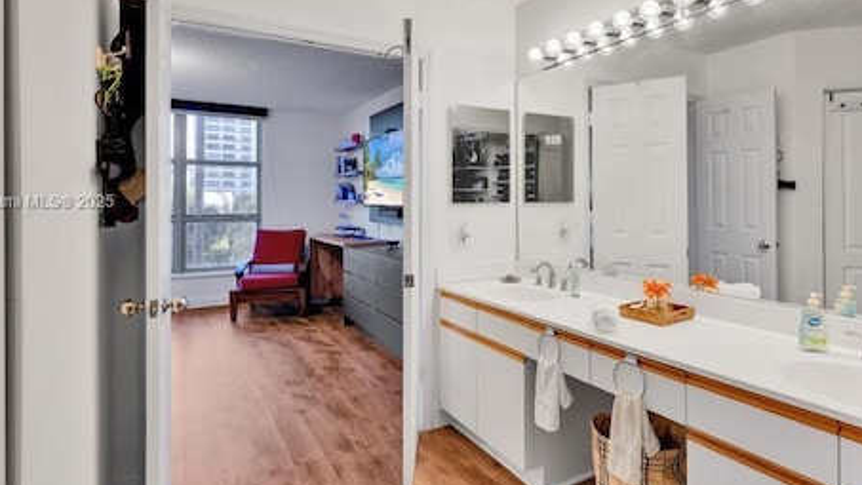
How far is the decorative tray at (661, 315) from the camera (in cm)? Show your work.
Opposite edges: (619, 313), (694, 315)
True size: about 30.9 cm
Size in the image = sqrt((694 - 619)^2 + (315 - 313)^2) = 75 px
Focal length: about 500 px
Distance = focal length * true size / size in the image = 500 * 30.9 / 75 = 206.0 cm
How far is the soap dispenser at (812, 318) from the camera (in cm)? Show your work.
Opposite edges: (812, 292), (812, 352)
True size: about 19.4 cm
Size in the image = 352 - 292 = 60 px
Distance = focal length * true size / size in the image = 500 * 19.4 / 60 = 161.7 cm
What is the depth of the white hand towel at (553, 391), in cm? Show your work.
Opposite edges: (555, 360), (552, 433)
True size: about 28.9 cm
Size in the image = sqrt((555 - 552)^2 + (433 - 360)^2) = 73 px
Distance = focal length * true size / size in the image = 500 * 28.9 / 73 = 197.9 cm
